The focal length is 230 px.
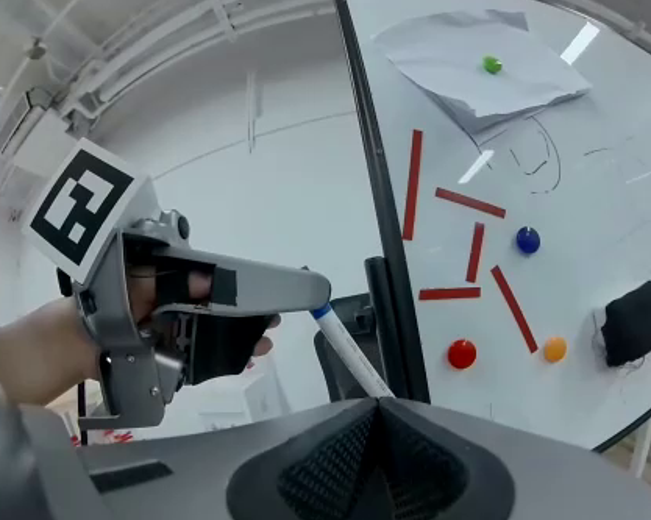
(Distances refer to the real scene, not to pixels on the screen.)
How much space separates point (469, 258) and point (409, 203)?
83mm

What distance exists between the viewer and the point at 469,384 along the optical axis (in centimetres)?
18.7

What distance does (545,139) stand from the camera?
0.204 m

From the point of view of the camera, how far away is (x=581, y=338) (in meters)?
0.161

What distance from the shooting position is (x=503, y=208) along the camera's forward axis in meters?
0.206

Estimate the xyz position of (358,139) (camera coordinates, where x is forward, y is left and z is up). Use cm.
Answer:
(124.4, -16.2, 67.4)

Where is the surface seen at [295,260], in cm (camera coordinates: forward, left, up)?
(120.4, 15.0, 0.1)

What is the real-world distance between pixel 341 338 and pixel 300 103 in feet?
5.282

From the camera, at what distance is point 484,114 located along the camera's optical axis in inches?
7.92

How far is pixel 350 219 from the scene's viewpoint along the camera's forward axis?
1.175 meters

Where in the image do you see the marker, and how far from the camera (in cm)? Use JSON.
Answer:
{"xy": [348, 355], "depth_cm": 15.6}

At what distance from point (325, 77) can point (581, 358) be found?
1827 millimetres

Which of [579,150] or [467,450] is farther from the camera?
[579,150]

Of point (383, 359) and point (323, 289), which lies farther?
point (383, 359)

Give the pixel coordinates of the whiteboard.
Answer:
(611, 167)

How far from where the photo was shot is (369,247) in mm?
1130

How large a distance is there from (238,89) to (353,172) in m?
1.134

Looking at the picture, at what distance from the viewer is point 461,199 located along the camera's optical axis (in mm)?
217

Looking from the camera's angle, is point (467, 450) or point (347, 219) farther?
point (347, 219)
